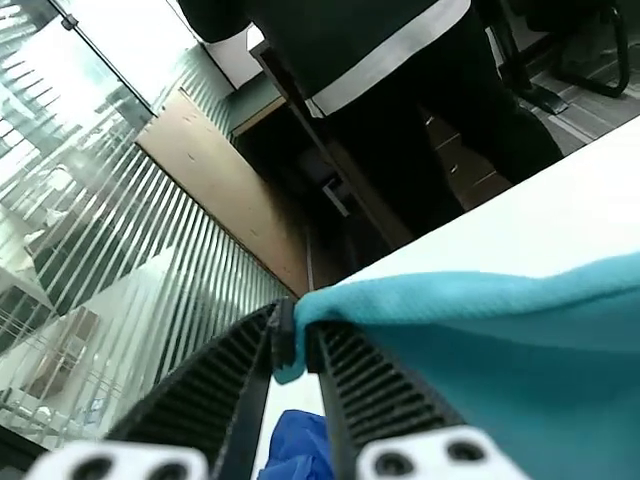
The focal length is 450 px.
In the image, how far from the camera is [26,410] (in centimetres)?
67.9

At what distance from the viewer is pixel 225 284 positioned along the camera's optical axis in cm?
133.9

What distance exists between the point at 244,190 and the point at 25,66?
85.5 cm

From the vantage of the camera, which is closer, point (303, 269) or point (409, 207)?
point (409, 207)

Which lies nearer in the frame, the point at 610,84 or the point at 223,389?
the point at 223,389

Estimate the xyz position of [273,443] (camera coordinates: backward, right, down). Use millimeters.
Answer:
(-534, -54, 240)

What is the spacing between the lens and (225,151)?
6.175ft

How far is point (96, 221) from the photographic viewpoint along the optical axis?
41.07 inches

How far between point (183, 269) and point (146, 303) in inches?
7.91

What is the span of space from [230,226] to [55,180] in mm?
617

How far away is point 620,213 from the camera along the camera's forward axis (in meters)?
0.483

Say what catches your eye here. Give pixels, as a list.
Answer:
- teal cloth [500,351]

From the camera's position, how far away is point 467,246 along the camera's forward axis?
57.5cm

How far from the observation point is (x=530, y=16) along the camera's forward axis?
1.814 m

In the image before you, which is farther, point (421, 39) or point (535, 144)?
point (535, 144)

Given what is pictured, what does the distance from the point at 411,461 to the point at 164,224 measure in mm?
1270

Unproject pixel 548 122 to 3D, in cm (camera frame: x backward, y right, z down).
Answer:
(-181.5, 91.8, -46.9)

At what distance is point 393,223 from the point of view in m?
1.625
